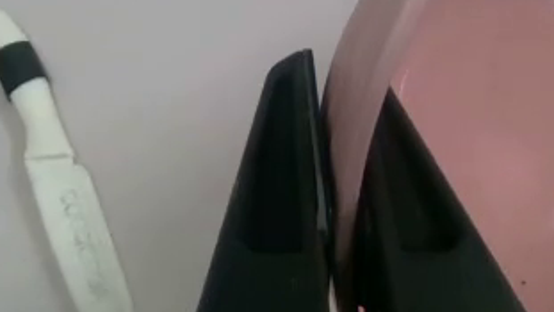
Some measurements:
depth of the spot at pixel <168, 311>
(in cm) 29.0 centimetres
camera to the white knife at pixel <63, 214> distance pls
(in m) 0.288 metres
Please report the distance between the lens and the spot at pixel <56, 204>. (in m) 0.288 metres
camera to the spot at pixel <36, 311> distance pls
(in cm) 27.3 centimetres
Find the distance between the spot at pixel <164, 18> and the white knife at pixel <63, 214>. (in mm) 148 millimetres
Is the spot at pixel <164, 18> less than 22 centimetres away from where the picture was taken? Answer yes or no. no
